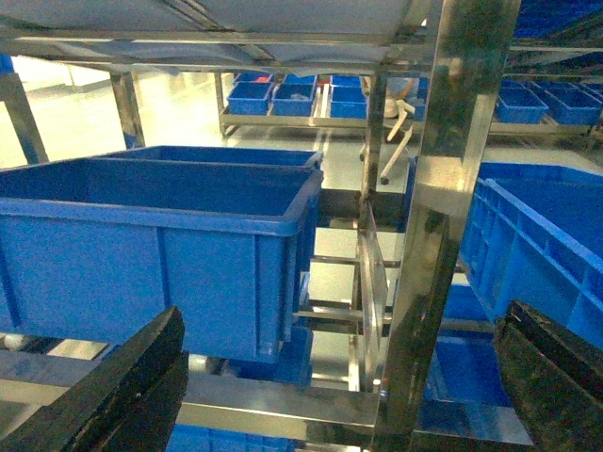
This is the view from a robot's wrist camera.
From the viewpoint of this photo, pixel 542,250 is 379 millimetres away.
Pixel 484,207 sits 558 millimetres from the camera.
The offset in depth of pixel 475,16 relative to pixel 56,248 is -224 millimetres.
